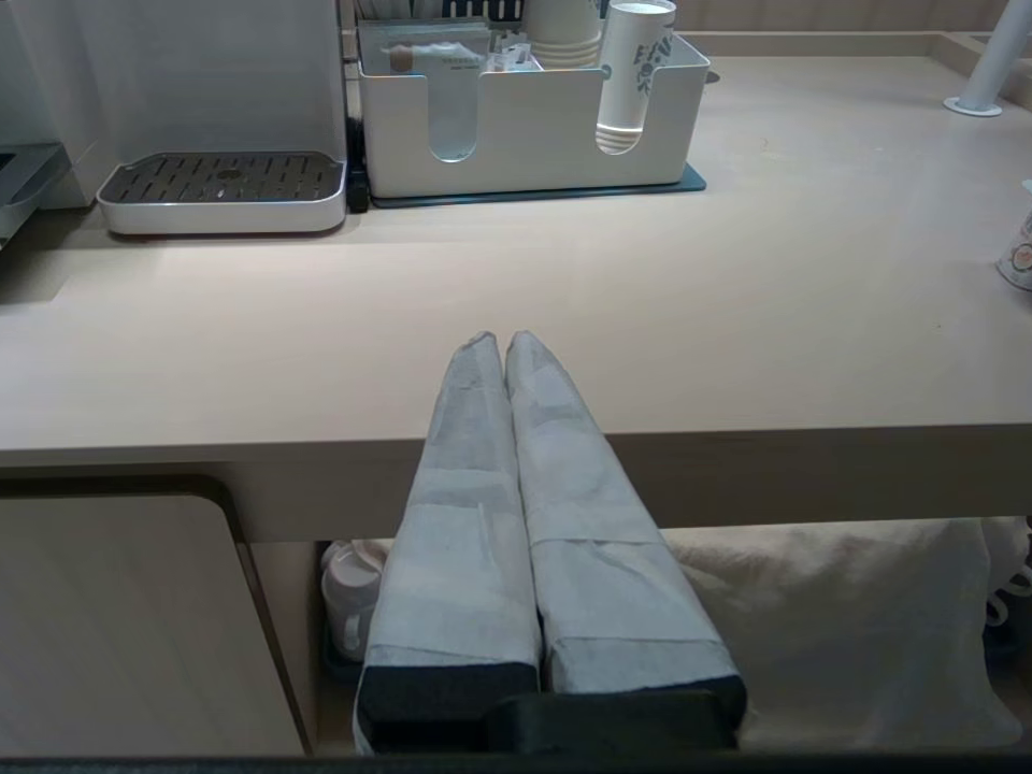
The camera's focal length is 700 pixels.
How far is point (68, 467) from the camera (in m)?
0.407
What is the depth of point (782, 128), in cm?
72.9
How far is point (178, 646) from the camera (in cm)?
52.2
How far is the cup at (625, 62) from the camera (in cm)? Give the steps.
Actual size ≈ 4.8 cm
Edge pixels: (598, 60), (659, 66)
Size in pixels = sqrt((659 - 598)^2 + (66 - 60)^2) = 61 px
Depth = focal length * actual size / size in pixels = 700 * 4.8 / 61 = 55.1 cm
